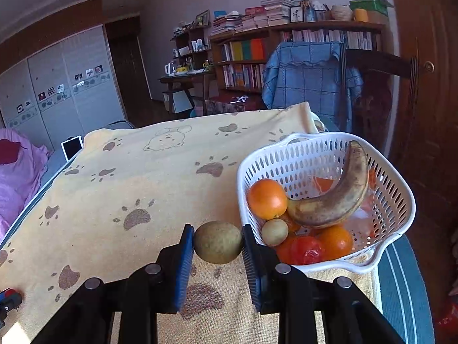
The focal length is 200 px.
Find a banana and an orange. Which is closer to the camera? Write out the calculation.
Banana: pixel (331, 208), depth ≈ 15.8 cm
Orange: pixel (267, 198), depth ≈ 18.5 cm
Comparison: 15.8 < 18.5
Closer to the camera: banana
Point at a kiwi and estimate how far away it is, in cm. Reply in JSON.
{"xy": [217, 243], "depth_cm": 10.8}
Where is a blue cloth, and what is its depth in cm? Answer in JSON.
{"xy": [301, 71], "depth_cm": 97.6}
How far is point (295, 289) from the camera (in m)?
0.065
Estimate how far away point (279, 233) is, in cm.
17.7
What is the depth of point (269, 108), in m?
1.268
